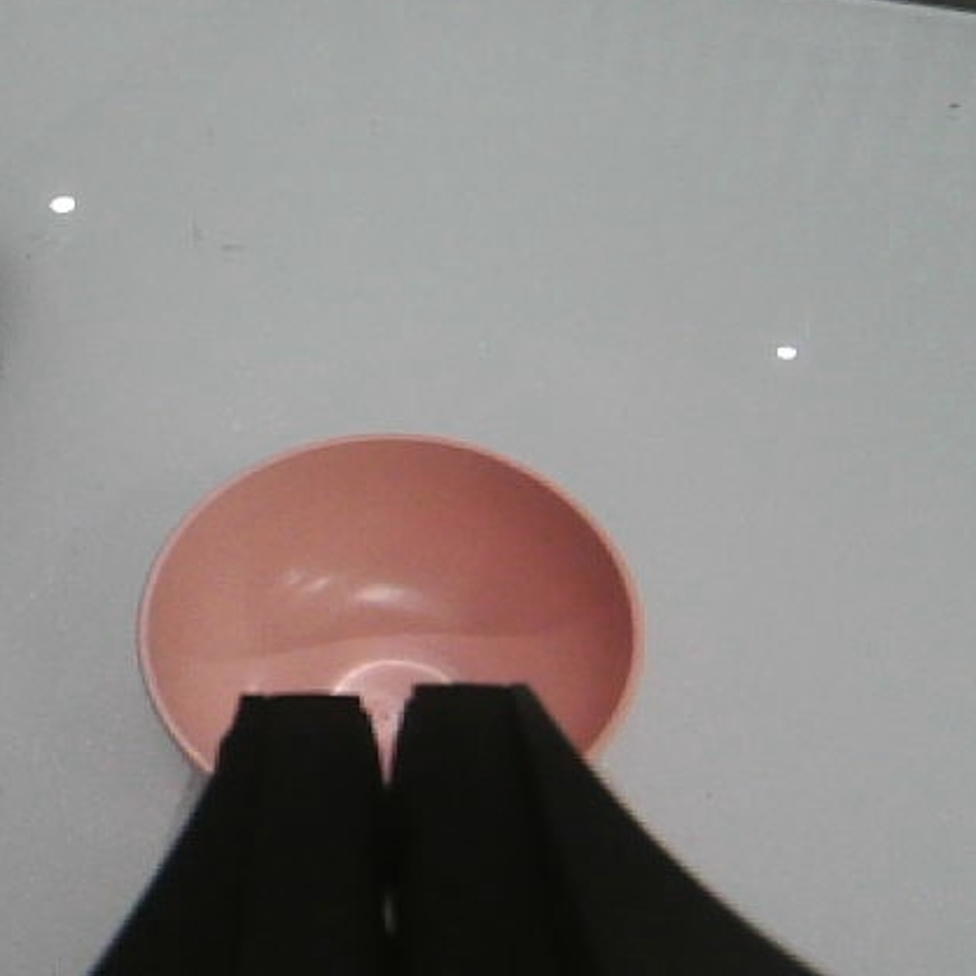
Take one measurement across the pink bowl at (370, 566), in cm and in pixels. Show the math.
Actual span ≈ 15.0 cm
Opposite edges: (140, 609), (634, 588)
Span in the image = √((634 − 140)² + (609 − 588)²) = 494 px
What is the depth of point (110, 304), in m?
0.516
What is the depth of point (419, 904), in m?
0.086
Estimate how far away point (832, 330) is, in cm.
49.7
